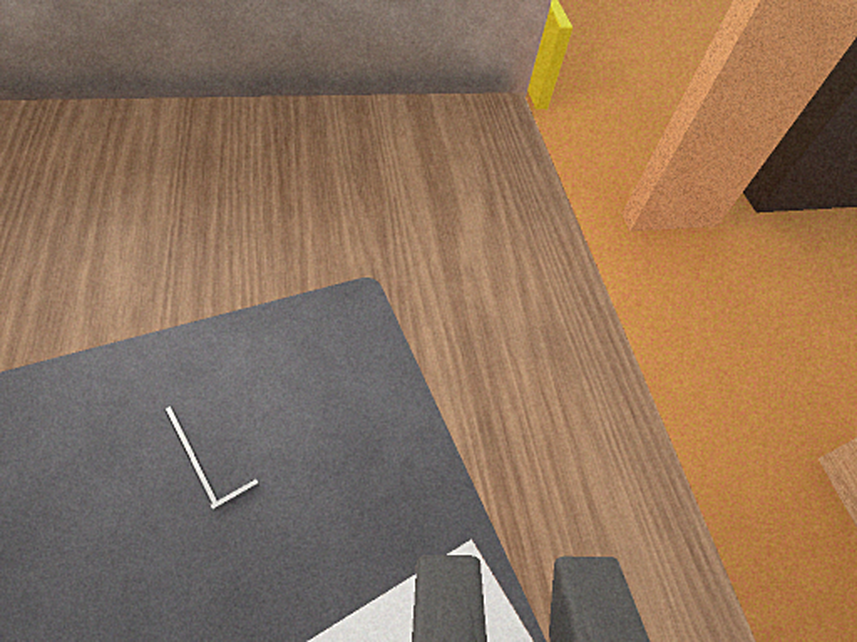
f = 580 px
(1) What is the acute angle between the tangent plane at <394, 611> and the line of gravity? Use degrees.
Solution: 90
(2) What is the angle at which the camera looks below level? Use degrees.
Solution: 55
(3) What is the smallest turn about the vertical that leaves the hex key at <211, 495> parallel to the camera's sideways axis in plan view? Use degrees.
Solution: 55
